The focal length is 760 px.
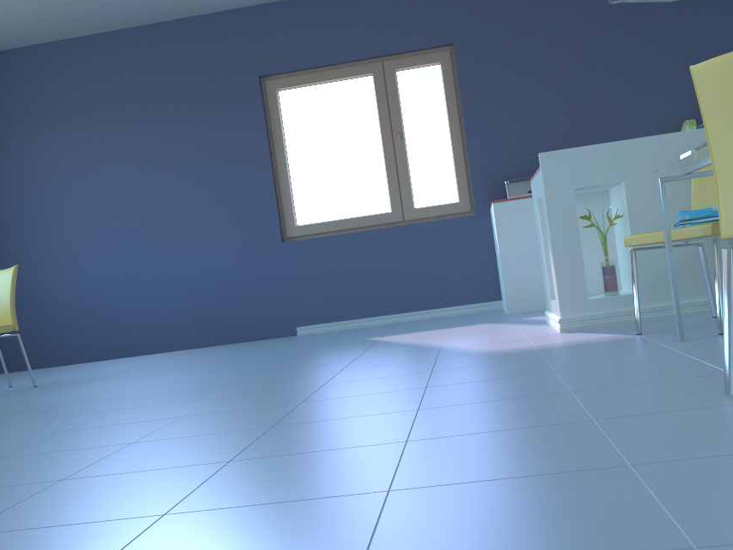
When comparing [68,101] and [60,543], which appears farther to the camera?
[68,101]

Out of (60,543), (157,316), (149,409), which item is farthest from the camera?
(157,316)

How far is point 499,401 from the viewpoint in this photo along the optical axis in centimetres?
189

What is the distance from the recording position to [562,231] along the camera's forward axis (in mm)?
3321

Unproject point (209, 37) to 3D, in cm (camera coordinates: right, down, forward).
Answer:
(-119, -179, 581)

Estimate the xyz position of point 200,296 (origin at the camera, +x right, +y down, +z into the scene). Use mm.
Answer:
(-1270, 165, 5841)

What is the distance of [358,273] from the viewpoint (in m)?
5.67

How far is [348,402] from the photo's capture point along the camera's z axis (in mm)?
2204

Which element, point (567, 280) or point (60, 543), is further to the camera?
point (567, 280)

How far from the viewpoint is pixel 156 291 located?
5889mm

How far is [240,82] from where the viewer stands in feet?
19.0

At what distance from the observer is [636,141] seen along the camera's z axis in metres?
3.27

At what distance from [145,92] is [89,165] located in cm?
71

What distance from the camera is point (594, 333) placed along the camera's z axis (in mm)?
3088

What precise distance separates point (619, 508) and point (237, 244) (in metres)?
5.01

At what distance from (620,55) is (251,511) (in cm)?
501

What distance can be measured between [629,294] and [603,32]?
2848 millimetres

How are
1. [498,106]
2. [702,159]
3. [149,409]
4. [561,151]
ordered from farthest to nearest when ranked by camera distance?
[498,106]
[561,151]
[149,409]
[702,159]

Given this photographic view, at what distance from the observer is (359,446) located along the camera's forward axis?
1.60 meters

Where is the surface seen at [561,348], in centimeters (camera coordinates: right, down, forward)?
(72, 27, 277)

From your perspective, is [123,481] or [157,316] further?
[157,316]

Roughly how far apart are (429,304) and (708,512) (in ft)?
15.3

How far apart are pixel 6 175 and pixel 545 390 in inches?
211
